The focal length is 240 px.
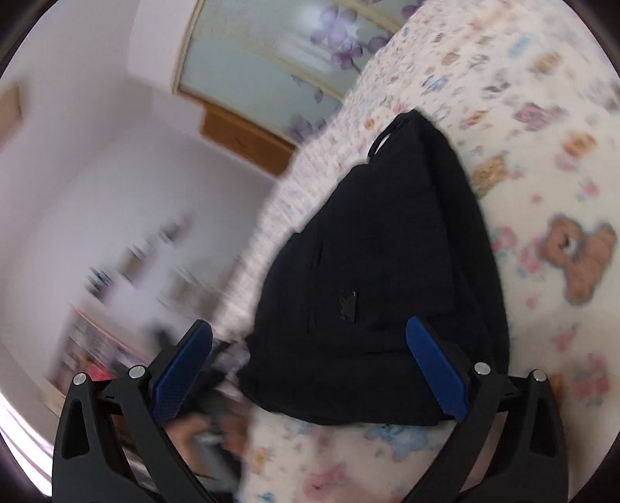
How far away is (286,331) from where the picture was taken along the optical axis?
0.206 m

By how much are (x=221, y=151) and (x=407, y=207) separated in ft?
12.318

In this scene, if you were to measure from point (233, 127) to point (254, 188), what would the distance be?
3.167ft

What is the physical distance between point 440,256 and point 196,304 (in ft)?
7.689

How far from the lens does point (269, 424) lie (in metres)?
0.187

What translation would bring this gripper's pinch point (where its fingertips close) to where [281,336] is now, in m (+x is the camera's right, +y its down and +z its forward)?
(-0.027, 0.041, 0.078)

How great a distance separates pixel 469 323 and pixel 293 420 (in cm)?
15.7

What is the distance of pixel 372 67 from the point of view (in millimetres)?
807

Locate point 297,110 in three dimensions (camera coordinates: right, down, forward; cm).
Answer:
(-12.7, -139.9, 205.3)

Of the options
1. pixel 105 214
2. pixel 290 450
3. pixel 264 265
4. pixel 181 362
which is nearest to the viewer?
pixel 181 362

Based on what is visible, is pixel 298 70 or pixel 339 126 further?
pixel 298 70

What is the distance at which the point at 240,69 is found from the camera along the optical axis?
1.756 meters

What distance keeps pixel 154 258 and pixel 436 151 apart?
106.97 inches

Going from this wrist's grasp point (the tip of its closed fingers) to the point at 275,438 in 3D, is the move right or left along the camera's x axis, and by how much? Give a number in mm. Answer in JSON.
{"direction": "left", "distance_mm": 32}

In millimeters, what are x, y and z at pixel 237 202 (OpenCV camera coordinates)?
(-973, -675, 3077)

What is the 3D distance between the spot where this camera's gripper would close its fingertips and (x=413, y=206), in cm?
9.4

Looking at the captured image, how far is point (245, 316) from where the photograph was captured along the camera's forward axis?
629mm

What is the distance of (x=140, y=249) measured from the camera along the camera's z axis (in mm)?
2126

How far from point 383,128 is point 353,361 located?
347 mm

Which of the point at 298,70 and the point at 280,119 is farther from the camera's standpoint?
the point at 280,119

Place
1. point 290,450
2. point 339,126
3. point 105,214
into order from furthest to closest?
point 105,214 > point 339,126 > point 290,450

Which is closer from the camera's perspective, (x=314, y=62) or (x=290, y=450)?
(x=290, y=450)

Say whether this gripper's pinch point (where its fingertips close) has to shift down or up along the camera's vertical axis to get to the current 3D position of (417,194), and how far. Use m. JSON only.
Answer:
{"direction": "up", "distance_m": 0.074}

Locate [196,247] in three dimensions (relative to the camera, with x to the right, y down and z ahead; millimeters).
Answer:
(-1299, -53, 2518)

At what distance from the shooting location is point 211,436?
0.601ft

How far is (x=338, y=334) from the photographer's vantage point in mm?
156

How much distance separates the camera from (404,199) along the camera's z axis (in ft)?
0.490
